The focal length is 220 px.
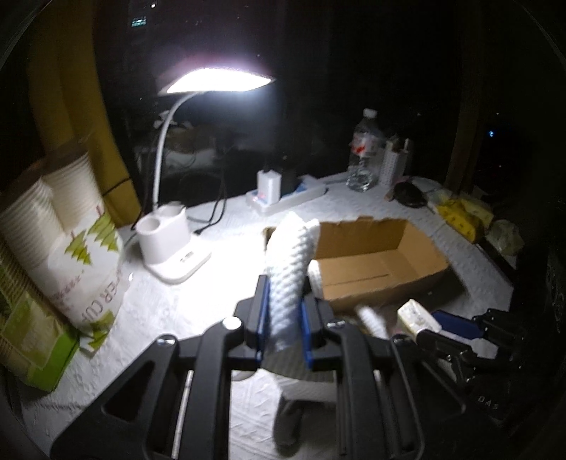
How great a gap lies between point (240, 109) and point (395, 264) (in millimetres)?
409

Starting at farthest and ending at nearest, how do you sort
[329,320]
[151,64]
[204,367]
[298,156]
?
[298,156] → [151,64] → [329,320] → [204,367]

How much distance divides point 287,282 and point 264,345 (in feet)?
0.106

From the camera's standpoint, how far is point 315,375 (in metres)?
0.094

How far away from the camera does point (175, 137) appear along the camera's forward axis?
0.336 meters

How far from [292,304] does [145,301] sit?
26.1 centimetres

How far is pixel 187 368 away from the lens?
0.212 ft

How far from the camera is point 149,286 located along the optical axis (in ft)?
0.893

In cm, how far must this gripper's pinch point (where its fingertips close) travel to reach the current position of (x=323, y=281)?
19.8

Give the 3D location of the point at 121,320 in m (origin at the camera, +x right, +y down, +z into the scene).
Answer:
(-0.219, 0.127, 0.216)

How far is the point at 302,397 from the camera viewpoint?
14.2cm

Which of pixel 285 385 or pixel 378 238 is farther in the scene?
pixel 378 238

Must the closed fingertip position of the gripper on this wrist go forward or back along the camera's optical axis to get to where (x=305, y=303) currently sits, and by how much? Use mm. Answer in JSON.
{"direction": "back", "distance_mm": 37}

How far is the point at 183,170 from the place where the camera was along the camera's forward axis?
1.219ft

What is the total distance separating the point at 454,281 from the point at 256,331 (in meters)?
0.421

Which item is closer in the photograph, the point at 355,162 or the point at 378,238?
the point at 378,238

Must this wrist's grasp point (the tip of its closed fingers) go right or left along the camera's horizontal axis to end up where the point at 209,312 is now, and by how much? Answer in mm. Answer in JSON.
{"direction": "left", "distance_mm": 93}

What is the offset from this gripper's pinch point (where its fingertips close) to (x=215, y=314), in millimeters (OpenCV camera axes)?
(-85, 77, 125)

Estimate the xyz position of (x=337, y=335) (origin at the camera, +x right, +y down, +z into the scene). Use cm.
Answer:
(2.1, 4.0, 7.2)

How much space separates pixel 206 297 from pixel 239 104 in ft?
1.143

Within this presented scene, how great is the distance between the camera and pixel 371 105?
618 millimetres

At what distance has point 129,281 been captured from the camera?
26.6 cm

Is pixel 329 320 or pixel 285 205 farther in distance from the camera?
pixel 285 205

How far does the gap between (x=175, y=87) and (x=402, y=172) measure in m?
0.668

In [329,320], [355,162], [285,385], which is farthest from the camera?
[355,162]

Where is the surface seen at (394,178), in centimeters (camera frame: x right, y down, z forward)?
(34.7, -15.2, 58.3)

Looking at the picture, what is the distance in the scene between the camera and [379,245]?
14.15 inches
